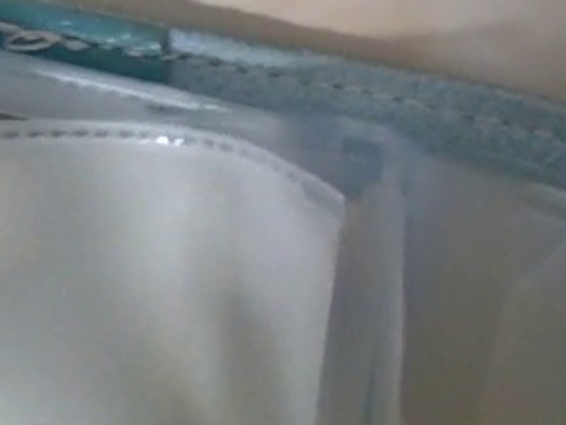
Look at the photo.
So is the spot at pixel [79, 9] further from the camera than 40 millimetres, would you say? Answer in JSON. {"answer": true}
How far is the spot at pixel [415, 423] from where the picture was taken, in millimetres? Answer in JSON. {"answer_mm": 86}
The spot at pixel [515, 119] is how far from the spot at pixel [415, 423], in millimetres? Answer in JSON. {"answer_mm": 34}
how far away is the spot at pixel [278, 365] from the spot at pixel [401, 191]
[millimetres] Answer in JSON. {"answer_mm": 22}
